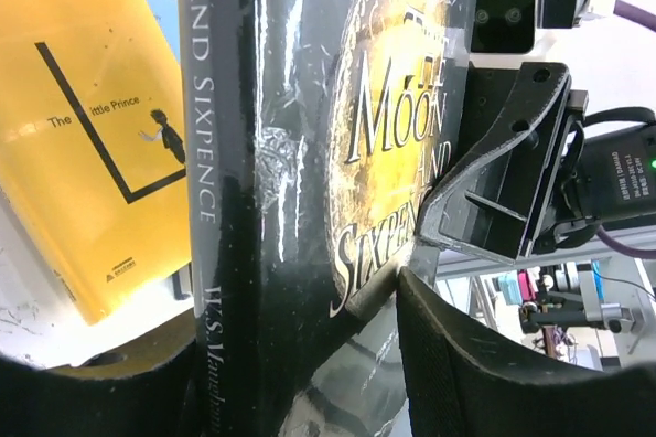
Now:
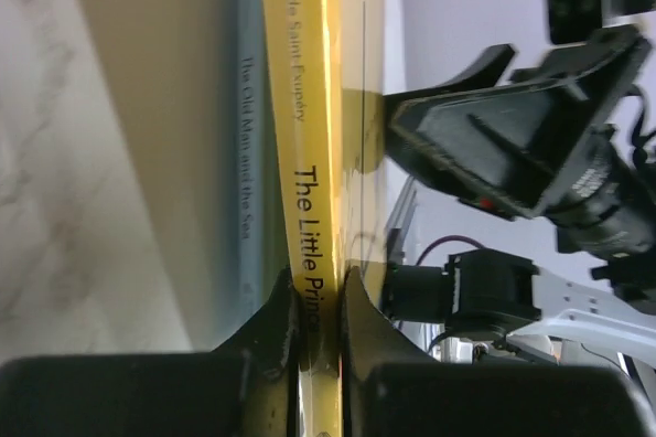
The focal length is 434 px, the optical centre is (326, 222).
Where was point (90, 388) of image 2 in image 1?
on the gripper
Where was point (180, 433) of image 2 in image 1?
on the gripper
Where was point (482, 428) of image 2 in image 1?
on the gripper
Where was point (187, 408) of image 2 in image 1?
on the gripper
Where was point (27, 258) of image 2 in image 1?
out of view
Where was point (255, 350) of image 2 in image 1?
on the gripper
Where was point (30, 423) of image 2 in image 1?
on the gripper
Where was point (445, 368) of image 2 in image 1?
on the gripper
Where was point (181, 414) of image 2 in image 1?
on the gripper
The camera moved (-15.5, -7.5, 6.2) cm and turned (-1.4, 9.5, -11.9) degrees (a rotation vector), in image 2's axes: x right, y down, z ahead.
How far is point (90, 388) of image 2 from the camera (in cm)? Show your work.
In image 1: it moves with the camera, so can't triangulate
Depth by eye ≈ 3.3 cm
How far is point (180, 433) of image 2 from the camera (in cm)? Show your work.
In image 1: it moves with the camera, so can't triangulate
Depth by eye ≈ 3.4 cm
